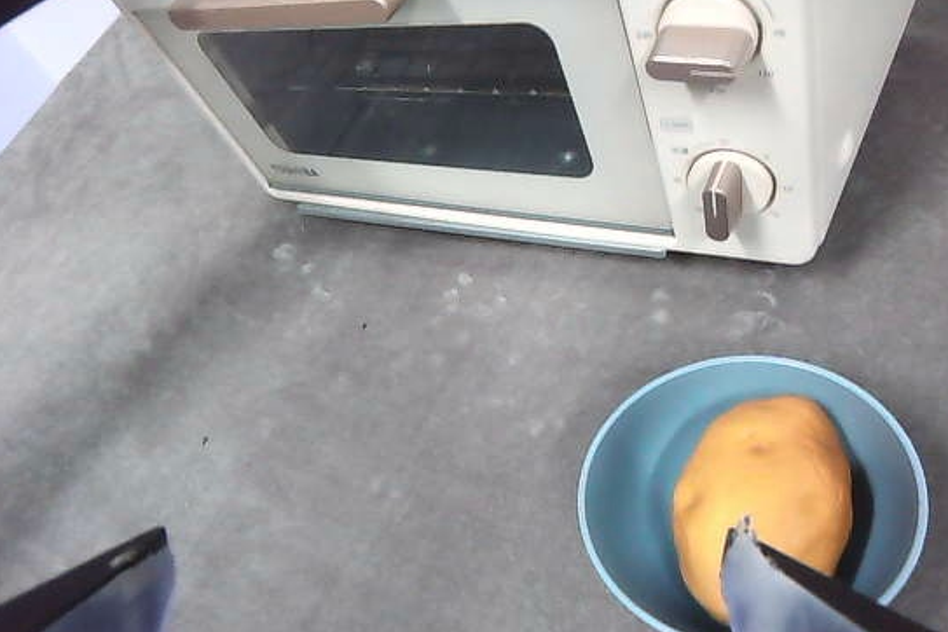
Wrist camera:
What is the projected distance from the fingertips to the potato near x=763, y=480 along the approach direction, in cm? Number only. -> 14.3
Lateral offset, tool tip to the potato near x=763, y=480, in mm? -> right by 115
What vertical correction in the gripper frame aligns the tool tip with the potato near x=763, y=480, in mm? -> down by 61
